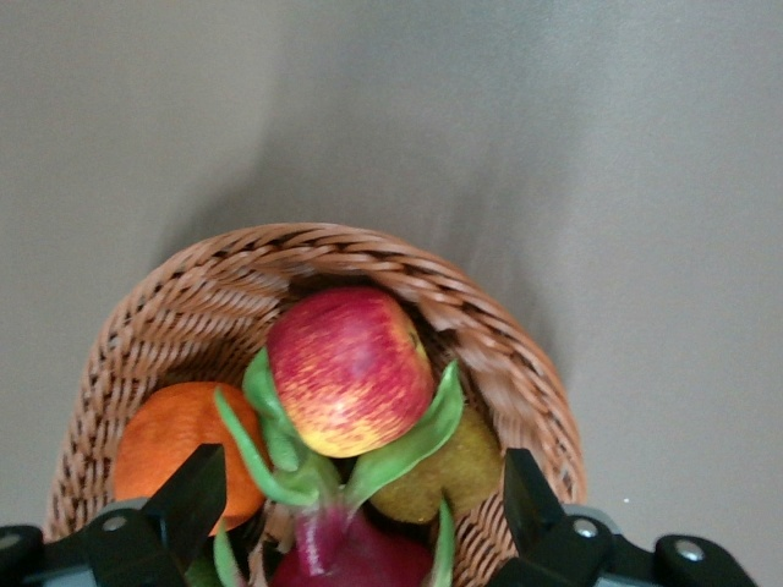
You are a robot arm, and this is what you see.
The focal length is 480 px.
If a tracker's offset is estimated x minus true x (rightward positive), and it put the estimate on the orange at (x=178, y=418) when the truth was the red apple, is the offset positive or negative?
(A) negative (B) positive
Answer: (A) negative
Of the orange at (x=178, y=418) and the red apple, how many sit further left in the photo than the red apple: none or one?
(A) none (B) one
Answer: (B) one
